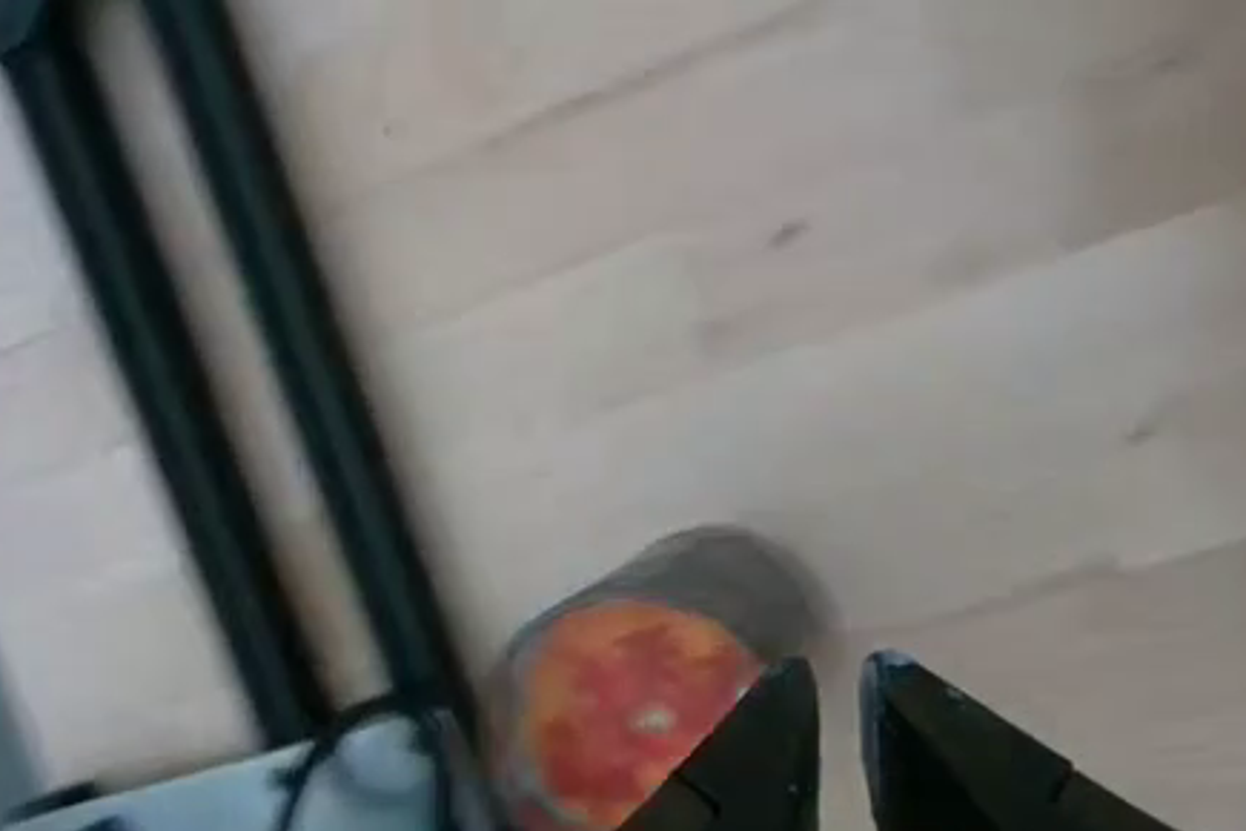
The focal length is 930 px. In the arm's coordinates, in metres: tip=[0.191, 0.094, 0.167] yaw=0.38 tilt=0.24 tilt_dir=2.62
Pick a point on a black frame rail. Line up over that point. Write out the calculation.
Black frame rail: pixel (242, 147)
Going straight down, the gripper lands at: (866, 497)
Gap right in the image ≈ -0.189 m
Gap up in the image ≈ 0.107 m
Image right, in the arm's axes = (cos(yaw), sin(yaw)) = (cos(0.38), sin(0.38)) = (0.929, 0.371)
Image up, in the arm's axes = (-sin(yaw), cos(yaw)) = (-0.371, 0.929)
Move = gap right × image right + gap up × image up = -0.189 × (0.929, 0.371) + 0.107 × (-0.371, 0.929) = (-0.215, 0.029) m
Target = tip + move = (0.191, 0.094) + (-0.215, 0.029) = (-0.024, 0.123) m
Length of the move = √((-0.215)² + 0.029²) = 0.217 m
Lined up already (within 0.02 m)? 0.217 ≥ 0.02, so no
